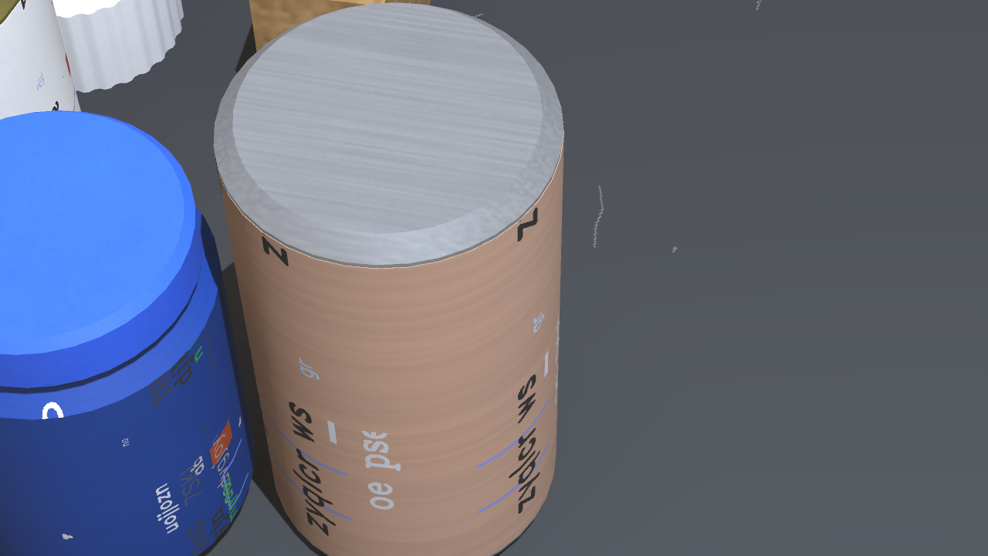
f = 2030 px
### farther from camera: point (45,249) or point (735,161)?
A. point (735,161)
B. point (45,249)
A

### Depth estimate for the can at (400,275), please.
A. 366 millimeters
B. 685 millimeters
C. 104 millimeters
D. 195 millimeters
A

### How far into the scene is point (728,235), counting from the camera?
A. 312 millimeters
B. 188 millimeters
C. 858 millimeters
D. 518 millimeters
D

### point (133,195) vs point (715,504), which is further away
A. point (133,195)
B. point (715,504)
B

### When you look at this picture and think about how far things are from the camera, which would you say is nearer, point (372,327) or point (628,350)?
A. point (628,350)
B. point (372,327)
B

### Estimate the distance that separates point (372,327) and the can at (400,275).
17 millimeters

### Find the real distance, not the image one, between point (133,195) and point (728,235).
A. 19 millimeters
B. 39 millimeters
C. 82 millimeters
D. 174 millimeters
D

